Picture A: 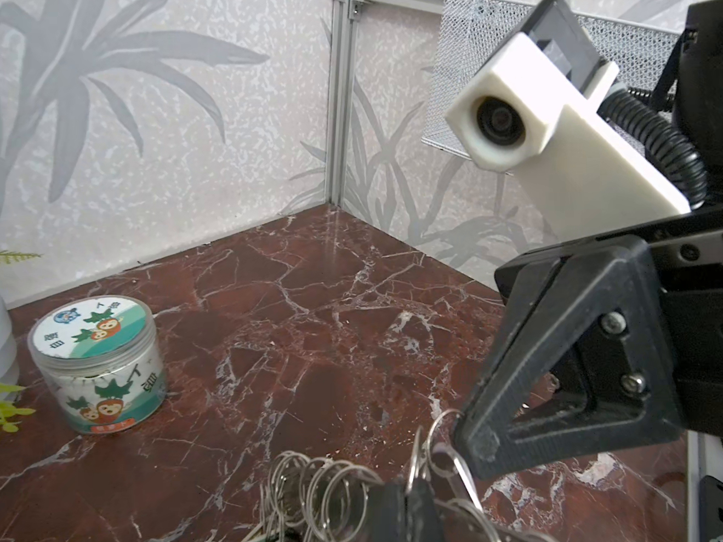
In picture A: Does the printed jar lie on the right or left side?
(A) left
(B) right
A
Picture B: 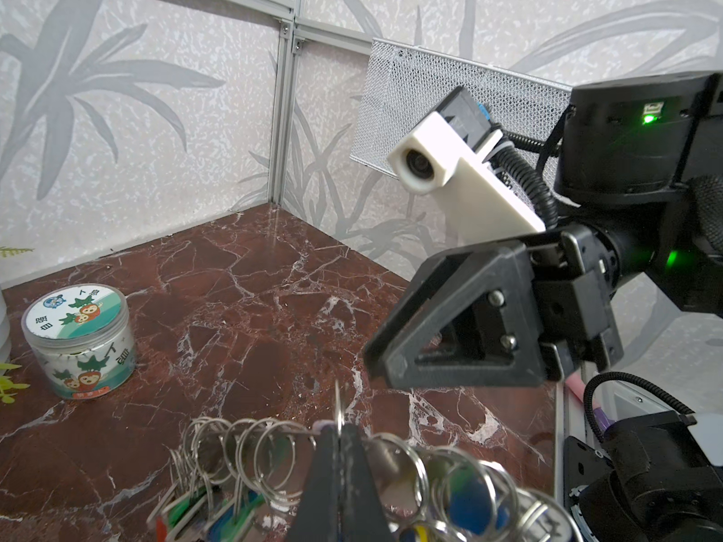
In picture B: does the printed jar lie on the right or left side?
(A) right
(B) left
B
